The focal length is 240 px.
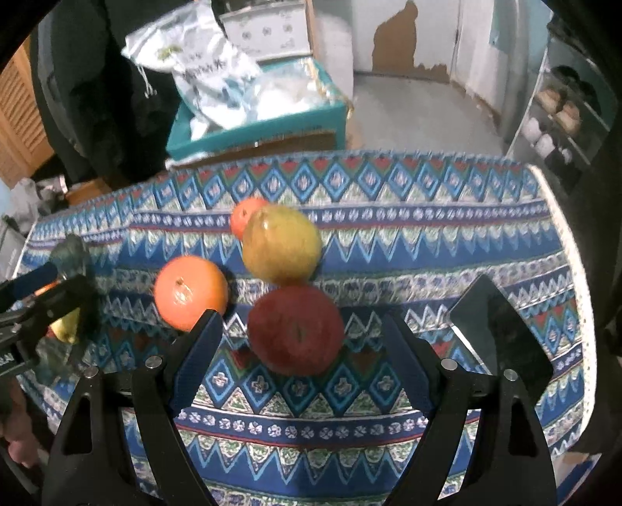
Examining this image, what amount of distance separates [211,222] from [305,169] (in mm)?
121

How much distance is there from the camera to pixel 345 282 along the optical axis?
0.219 meters

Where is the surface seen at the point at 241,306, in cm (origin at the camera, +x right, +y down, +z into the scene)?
(-5.5, 5.0, 21.5)

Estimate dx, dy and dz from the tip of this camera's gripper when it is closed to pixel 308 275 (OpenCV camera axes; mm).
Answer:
(5, -18, 58)

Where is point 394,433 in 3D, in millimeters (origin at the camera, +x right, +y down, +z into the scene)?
(77, 149, 144)

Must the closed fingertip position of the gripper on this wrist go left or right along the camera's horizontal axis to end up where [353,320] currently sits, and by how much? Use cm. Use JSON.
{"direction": "right", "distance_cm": 4.6}

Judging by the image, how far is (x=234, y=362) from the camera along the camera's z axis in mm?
191

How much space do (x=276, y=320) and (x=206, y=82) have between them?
1.508 ft

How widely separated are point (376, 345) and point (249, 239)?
0.137m

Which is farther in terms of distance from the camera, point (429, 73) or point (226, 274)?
point (429, 73)

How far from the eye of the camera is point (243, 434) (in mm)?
156

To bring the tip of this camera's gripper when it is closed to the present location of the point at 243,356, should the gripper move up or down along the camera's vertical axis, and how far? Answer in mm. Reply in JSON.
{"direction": "down", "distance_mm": 56}

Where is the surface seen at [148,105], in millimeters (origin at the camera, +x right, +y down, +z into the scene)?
(-377, -362, 423)

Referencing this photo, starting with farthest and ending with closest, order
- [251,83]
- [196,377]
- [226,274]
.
[251,83]
[226,274]
[196,377]

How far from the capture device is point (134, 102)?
0.416 m

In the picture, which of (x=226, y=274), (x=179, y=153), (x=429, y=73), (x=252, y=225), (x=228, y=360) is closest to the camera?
(x=252, y=225)

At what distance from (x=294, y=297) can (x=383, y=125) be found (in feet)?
3.269

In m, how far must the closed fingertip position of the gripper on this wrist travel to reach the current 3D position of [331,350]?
0.041

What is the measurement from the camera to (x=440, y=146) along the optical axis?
2.634ft

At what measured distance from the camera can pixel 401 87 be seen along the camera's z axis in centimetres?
106.8

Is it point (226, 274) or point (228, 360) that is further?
point (226, 274)

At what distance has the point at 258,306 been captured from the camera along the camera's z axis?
162mm

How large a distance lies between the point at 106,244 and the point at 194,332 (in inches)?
12.57

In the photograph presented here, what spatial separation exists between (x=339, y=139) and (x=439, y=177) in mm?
252

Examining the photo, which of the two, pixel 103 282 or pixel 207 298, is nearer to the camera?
pixel 207 298

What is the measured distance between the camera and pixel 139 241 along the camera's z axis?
0.238 meters

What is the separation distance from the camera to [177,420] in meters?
0.159
